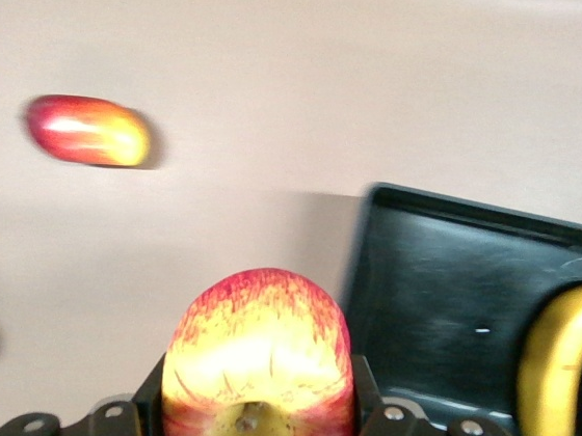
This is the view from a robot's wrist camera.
what is distance of the banana near 567,379 to the camera
0.364 m

Tell me whether point 291,323 is closer to the camera than the tray near 442,290. Answer yes or no.
yes

Of the red-and-yellow streaked apple near 257,363 and point 482,406, which has the smaller depth?
the red-and-yellow streaked apple near 257,363

Which one is farther, camera-wise: point 162,411 or point 103,182?
point 103,182

